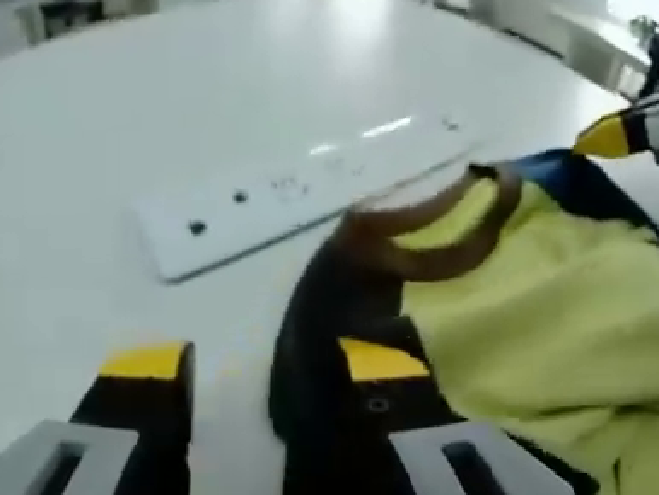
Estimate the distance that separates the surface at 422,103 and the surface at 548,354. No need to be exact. 27 centimeters
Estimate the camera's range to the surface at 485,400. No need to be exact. 13 centimeters
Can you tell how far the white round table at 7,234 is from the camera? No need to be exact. 17 centimeters
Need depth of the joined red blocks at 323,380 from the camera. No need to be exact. Not in view
